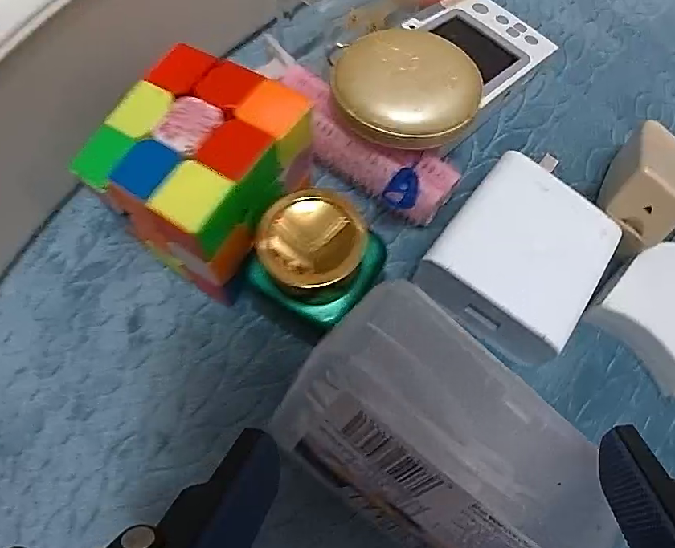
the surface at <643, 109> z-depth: 20.3 cm.
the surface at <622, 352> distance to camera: 16.0 cm.
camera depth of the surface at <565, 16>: 22.5 cm.
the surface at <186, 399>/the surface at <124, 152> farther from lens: The surface at <186, 399>.
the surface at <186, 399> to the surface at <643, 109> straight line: 24.0 cm.
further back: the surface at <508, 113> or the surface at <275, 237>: The surface at <508, 113>.
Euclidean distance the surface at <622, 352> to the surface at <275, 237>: 13.0 cm.
